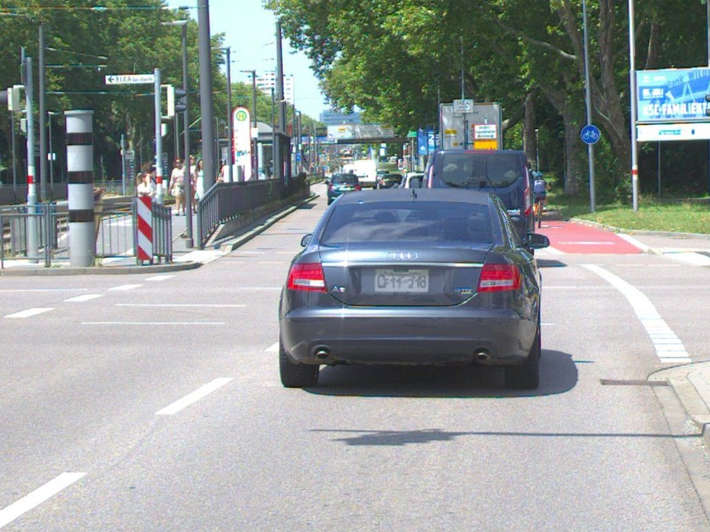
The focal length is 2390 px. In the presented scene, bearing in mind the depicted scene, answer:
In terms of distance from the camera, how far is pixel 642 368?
18994 mm

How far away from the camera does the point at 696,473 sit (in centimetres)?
1227

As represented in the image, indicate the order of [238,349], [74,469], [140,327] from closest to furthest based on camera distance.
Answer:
1. [74,469]
2. [238,349]
3. [140,327]

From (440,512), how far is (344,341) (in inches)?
183

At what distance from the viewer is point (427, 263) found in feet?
51.9

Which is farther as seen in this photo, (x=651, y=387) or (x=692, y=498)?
(x=651, y=387)

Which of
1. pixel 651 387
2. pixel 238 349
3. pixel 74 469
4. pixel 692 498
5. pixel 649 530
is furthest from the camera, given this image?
pixel 238 349

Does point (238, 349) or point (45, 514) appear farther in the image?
point (238, 349)

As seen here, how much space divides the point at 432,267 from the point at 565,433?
1.91 m

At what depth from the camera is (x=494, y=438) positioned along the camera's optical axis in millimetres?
14117

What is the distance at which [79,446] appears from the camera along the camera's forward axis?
13.5 m

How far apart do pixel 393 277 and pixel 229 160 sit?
44292 mm

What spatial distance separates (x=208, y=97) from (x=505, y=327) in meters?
33.8

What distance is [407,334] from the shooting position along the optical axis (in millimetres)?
15697

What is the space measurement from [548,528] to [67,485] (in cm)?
258

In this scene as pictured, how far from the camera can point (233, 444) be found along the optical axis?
13628 mm

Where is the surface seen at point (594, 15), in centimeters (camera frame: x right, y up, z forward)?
(782, 814, 7762)

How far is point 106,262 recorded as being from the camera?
37923mm

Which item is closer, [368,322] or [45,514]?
[45,514]

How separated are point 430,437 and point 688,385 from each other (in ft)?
13.1

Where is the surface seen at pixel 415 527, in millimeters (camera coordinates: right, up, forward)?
(268, -1151, 10580)

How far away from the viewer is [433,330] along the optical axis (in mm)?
15621

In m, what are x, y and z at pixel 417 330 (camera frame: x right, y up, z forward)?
(0.41, -0.42, 15.65)
